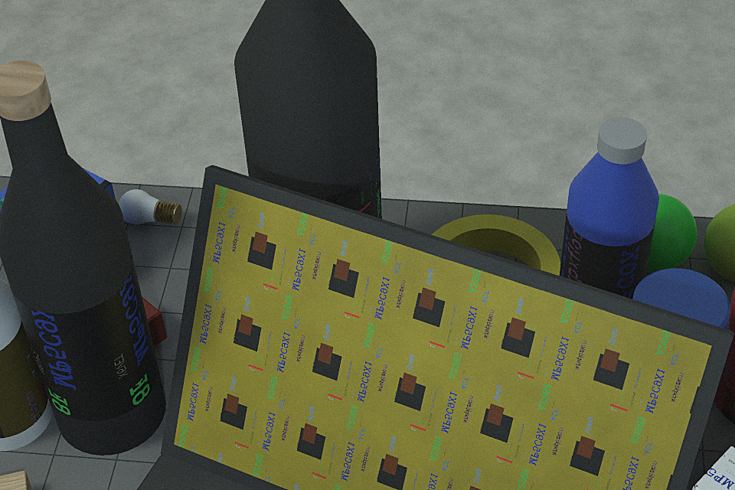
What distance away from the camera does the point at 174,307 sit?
1007mm

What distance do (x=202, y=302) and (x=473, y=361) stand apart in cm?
18.2

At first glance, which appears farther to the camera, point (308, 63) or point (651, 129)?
point (651, 129)

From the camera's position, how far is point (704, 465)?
90.0 cm

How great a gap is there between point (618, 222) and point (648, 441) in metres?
0.164

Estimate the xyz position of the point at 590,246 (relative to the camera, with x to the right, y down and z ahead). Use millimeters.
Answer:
(148, 1, 895)

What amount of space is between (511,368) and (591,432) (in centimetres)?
5.9

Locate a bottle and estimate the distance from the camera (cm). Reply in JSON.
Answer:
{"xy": [611, 213], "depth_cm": 87.2}

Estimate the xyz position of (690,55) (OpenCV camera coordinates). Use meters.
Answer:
(0.609, -0.358, 2.554)

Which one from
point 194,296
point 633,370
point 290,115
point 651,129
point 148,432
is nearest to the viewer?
point 633,370

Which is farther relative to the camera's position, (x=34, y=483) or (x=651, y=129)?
(x=651, y=129)

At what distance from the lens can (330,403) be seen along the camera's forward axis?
0.844 meters

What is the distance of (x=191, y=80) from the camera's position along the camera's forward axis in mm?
2548

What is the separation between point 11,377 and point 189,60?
1.771 meters

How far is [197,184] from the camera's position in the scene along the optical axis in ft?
7.738

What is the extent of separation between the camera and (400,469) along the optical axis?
2.744 ft

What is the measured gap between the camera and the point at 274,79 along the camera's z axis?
80.4 cm

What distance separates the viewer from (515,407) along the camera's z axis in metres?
0.795
